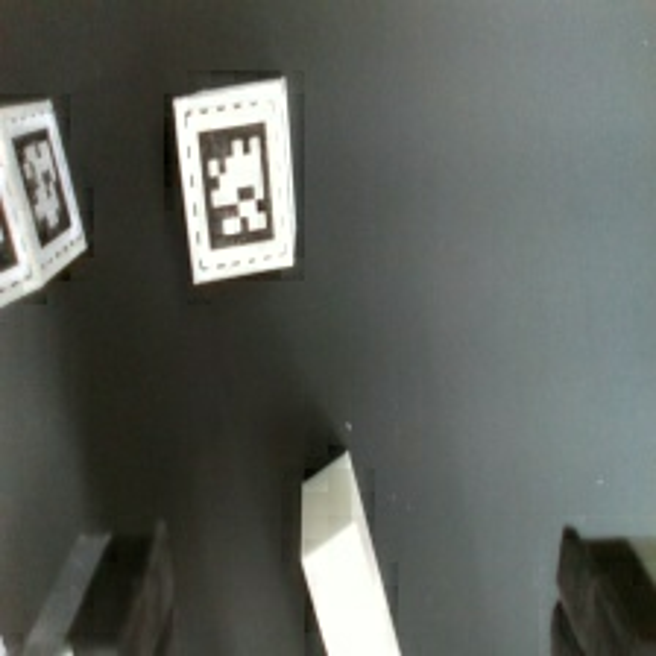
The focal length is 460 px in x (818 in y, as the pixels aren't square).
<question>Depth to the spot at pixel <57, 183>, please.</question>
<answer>Roughly 6in.</answer>
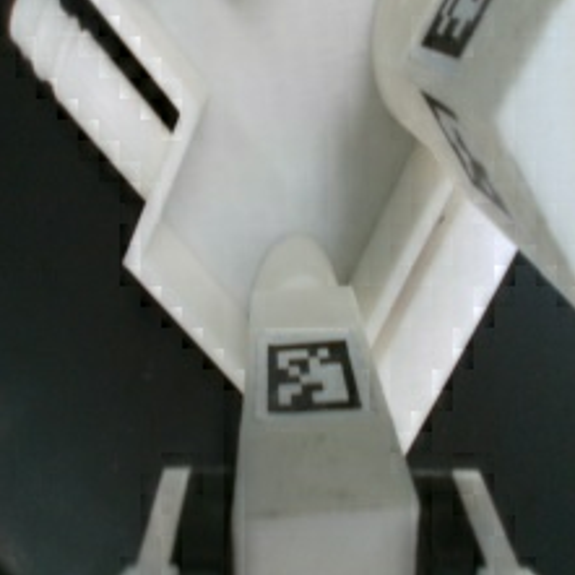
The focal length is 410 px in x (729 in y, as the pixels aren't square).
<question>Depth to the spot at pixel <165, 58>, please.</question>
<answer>Roughly 5in.</answer>
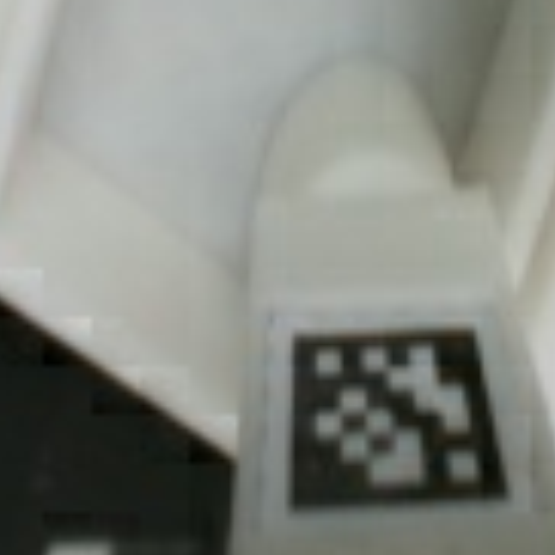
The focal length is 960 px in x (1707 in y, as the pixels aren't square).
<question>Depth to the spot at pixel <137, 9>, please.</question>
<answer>Roughly 6in.</answer>
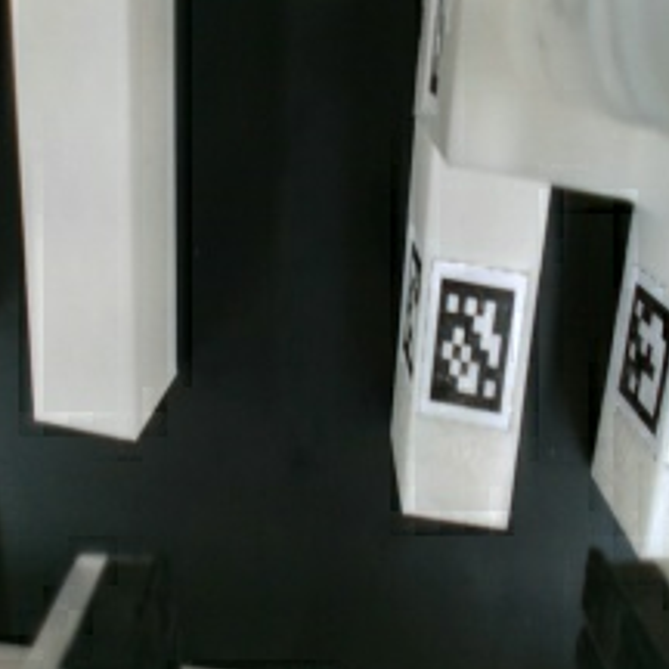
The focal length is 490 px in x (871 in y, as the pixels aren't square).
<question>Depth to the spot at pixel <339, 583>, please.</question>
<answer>Roughly 7in.</answer>
